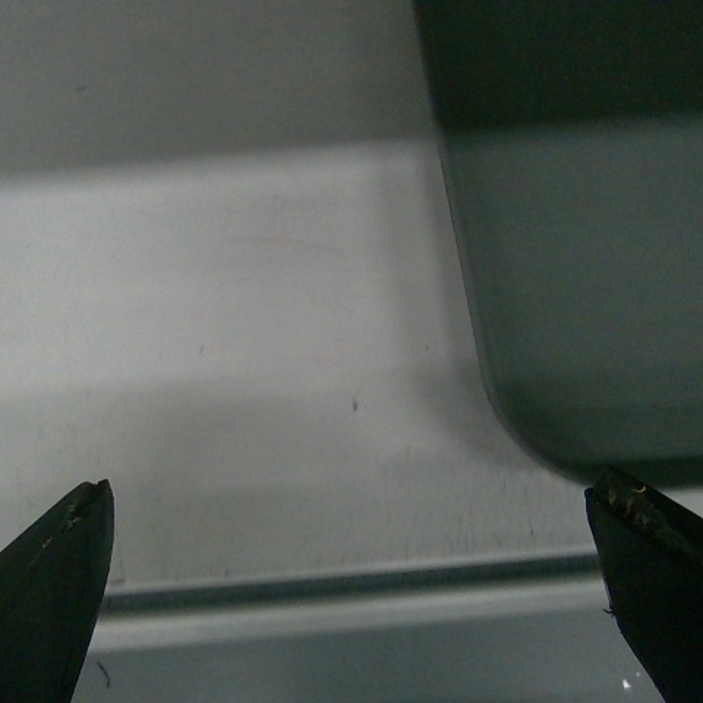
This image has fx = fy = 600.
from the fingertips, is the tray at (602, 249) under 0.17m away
yep
